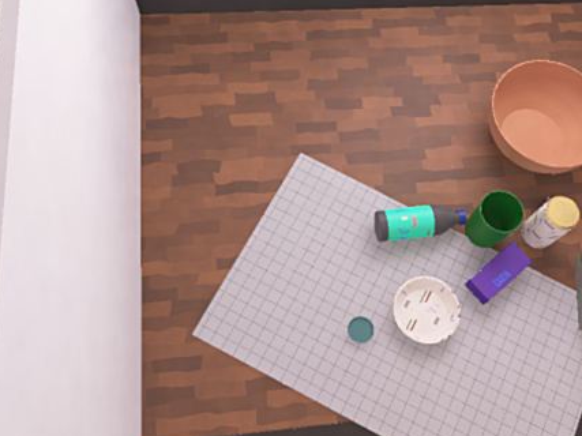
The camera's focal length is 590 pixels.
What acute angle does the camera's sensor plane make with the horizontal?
about 21°
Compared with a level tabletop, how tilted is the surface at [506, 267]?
about 0°
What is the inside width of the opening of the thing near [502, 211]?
about 81 millimeters
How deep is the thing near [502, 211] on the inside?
about 98 millimeters
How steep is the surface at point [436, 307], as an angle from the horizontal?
about 1°
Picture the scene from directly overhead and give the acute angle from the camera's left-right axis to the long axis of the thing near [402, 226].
about 7°
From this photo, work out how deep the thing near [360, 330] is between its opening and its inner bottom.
about 6 millimeters
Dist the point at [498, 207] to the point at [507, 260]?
about 109 millimeters
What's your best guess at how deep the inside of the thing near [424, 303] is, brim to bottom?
about 22 millimeters
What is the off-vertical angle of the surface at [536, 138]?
about 90°
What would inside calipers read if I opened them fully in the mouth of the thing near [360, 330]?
about 48 millimeters
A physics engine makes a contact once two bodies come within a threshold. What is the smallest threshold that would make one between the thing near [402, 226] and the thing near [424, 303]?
about 77 millimeters
